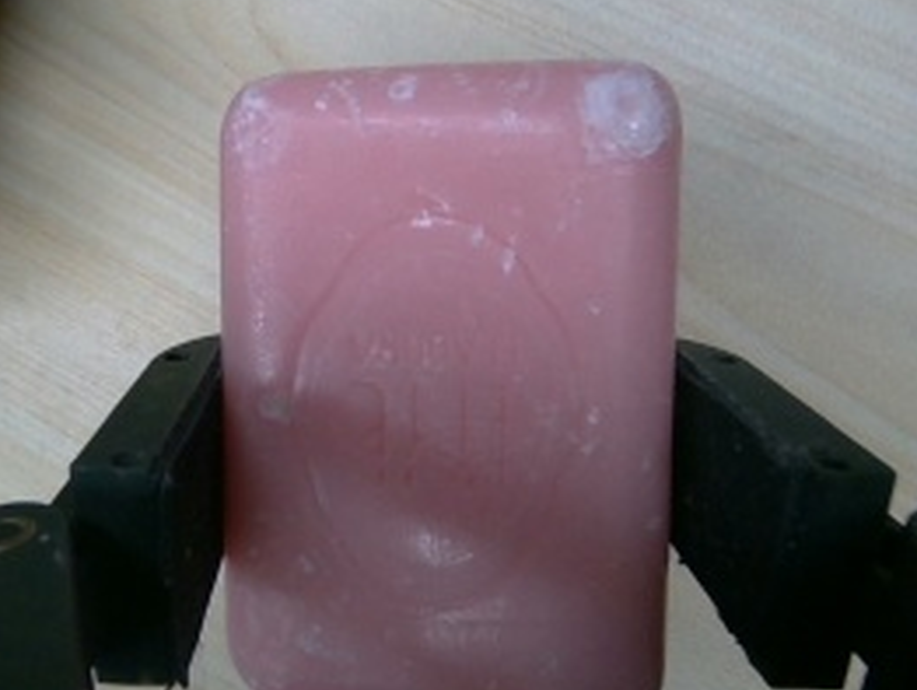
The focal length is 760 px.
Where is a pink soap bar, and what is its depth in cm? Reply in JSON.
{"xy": [453, 194], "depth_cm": 7.9}
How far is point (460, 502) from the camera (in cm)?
8.2
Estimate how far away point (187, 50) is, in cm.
16.6
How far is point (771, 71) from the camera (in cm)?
14.4
